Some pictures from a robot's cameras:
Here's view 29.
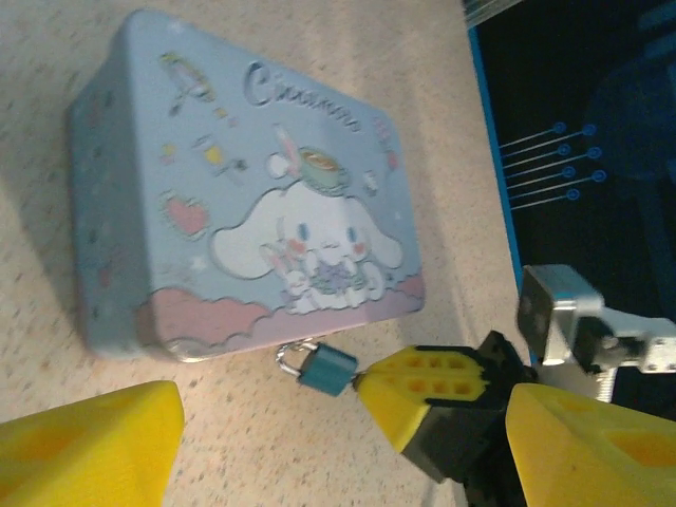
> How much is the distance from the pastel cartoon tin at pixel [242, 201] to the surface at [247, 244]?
1.8 centimeters
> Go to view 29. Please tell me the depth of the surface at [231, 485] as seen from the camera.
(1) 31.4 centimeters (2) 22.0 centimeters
2
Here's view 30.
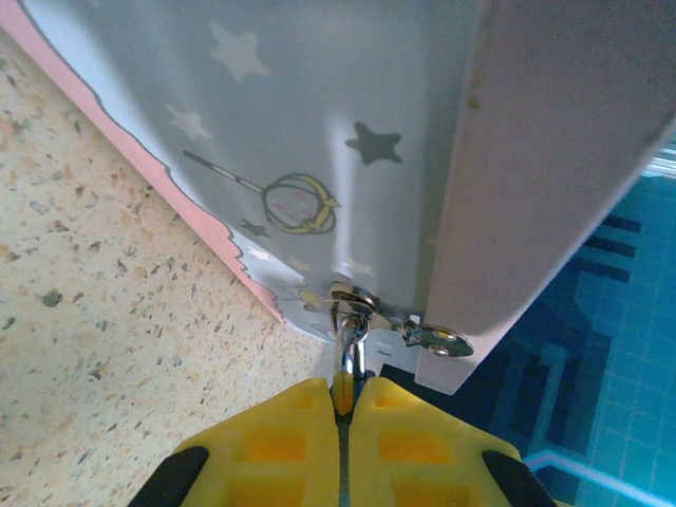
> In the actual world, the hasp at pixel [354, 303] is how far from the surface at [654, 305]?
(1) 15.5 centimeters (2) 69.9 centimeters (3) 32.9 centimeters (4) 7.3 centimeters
2
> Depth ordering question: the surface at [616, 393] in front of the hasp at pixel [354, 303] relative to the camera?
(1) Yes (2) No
2
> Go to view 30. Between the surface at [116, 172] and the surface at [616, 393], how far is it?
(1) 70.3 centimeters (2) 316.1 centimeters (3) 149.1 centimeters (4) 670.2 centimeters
1
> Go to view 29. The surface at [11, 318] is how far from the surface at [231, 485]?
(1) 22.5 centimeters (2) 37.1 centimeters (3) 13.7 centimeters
3
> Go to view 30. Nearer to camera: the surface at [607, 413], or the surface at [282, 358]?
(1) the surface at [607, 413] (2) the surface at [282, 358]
2
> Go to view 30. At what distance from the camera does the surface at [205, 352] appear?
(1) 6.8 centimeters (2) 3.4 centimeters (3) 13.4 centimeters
3
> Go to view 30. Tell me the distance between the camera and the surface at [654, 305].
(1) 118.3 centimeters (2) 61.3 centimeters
2
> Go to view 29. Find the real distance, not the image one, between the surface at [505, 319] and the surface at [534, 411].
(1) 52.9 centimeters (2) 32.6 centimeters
1
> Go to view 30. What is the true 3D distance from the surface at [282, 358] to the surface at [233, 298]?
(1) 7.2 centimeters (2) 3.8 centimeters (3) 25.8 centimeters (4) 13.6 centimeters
1
